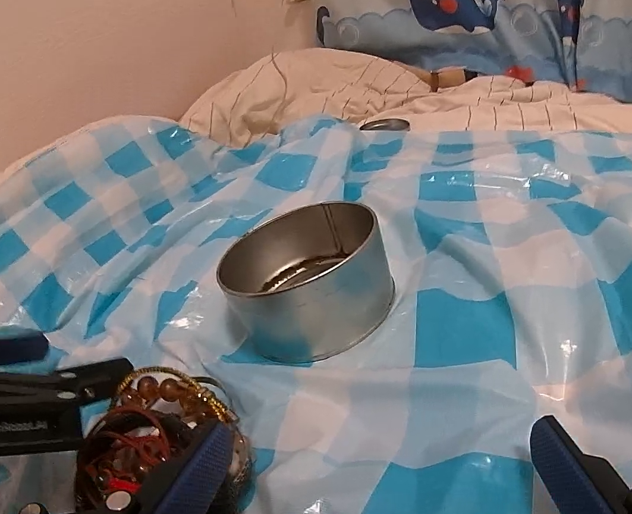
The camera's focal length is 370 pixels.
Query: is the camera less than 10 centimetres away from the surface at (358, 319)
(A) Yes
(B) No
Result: B
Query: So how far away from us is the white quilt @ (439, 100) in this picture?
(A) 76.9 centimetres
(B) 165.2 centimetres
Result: A
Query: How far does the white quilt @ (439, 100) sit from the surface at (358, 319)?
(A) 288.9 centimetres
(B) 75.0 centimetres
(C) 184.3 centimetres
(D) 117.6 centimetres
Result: B
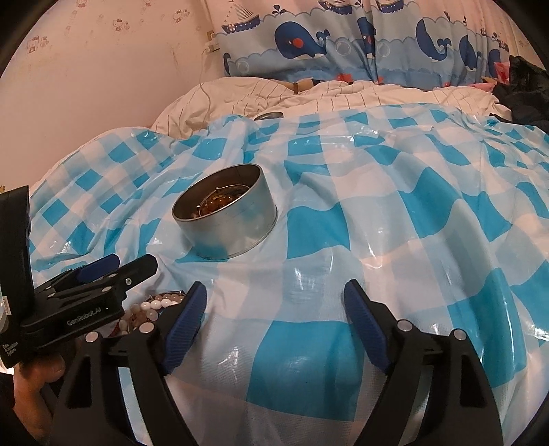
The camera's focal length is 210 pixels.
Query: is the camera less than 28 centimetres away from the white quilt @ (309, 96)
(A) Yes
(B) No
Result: B
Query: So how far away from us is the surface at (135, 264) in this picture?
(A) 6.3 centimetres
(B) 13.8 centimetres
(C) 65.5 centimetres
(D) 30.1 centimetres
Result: B
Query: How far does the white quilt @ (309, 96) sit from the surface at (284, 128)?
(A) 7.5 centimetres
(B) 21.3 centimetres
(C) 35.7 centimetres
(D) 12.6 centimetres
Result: C
